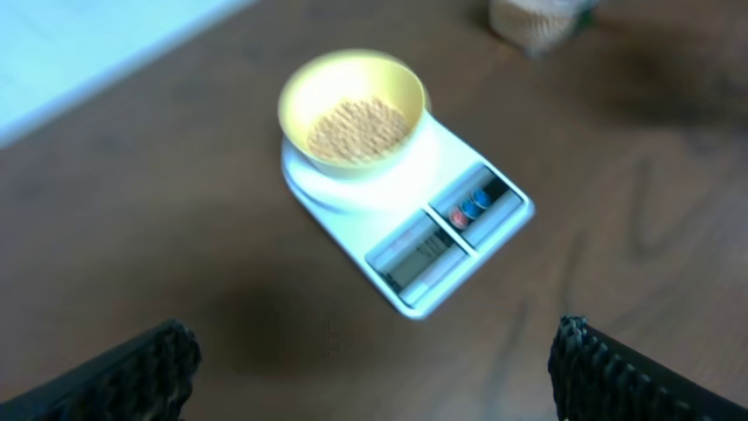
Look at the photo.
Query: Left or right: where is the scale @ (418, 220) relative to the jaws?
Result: Right.
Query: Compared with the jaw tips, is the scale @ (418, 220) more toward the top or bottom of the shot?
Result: Top.
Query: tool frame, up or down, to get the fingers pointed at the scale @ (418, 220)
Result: Down.
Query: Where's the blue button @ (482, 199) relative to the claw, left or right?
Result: Right.
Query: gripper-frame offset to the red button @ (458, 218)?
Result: Right by 0.069 m, down by 0.075 m, forward by 0.217 m.
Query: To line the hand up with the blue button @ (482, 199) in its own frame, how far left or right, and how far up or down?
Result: Right by 0.091 m, down by 0.064 m.
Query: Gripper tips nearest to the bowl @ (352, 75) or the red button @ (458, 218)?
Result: The red button.
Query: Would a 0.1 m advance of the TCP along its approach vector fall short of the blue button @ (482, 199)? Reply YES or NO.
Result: YES.
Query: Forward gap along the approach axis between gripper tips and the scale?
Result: 0.215 m.
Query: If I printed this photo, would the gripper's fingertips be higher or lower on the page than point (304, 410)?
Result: Higher.
